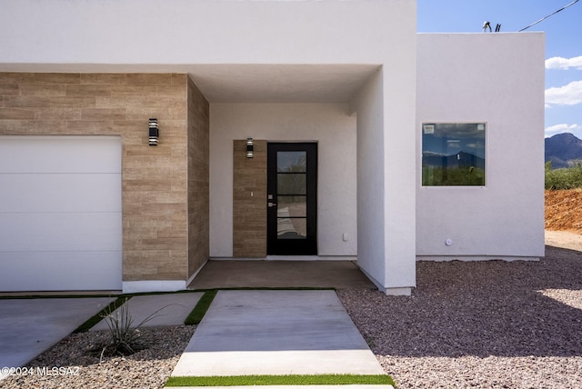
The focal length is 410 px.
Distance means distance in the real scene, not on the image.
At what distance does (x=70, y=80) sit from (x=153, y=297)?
10.8 feet

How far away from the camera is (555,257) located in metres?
8.66

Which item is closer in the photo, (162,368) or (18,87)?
(162,368)

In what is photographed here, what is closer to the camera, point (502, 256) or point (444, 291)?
point (444, 291)

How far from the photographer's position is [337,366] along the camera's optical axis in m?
3.38

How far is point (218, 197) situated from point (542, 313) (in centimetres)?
577

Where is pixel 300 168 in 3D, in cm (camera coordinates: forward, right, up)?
(852, 20, 54)

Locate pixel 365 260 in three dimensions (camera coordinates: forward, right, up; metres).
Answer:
(6.80, 1.22, -1.09)

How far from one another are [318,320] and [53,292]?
4085mm

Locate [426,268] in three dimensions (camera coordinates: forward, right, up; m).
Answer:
(7.51, 2.46, -1.35)

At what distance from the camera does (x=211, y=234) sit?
830 centimetres

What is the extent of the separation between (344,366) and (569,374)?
1806 millimetres

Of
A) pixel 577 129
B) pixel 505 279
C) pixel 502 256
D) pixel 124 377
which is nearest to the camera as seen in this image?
pixel 124 377

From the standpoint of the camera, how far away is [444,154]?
8.29 m

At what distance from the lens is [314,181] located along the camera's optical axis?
8.47m

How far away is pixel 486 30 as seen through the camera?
9.13 m

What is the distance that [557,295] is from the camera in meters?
5.78

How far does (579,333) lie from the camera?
14.0 feet

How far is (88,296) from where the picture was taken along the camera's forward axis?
5.75 meters

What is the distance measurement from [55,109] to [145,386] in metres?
4.48

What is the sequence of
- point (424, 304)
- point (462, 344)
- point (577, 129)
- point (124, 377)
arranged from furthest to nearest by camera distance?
1. point (577, 129)
2. point (424, 304)
3. point (462, 344)
4. point (124, 377)

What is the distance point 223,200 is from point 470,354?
18.6ft
